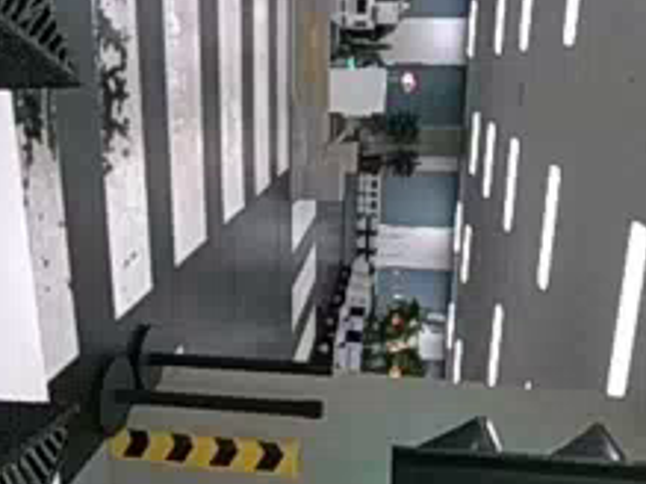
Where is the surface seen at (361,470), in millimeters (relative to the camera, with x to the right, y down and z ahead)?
(152, 918, 2564)

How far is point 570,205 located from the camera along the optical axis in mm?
5824

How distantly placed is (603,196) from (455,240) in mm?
7481

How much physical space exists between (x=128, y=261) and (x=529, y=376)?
5399 mm

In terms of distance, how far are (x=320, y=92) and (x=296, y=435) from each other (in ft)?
17.841

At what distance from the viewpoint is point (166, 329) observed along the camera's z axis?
328.1cm

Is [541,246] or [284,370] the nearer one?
[284,370]

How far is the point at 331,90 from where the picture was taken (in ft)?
28.501

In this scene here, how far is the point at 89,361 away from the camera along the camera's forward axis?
8.084 ft

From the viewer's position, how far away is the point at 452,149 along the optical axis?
12.086 m

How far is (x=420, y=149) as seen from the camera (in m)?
12.259

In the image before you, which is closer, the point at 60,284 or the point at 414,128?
the point at 60,284

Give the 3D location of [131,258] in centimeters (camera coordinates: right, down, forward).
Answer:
(-85.2, 7.2, 281.8)

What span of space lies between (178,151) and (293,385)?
1357 mm

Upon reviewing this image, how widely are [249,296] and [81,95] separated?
118.50 inches

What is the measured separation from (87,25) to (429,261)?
35.207 feet

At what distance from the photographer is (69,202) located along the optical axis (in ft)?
7.389

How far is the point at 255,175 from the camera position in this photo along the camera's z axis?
202.58 inches

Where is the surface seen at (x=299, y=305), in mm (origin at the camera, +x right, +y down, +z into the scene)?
(-291, 770, 7771)

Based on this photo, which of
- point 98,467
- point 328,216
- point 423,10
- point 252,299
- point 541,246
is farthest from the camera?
point 423,10

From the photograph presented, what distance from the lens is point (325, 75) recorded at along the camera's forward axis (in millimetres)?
7709

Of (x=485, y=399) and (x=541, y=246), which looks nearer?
(x=485, y=399)

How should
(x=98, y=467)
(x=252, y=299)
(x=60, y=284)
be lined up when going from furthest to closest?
(x=252, y=299)
(x=98, y=467)
(x=60, y=284)
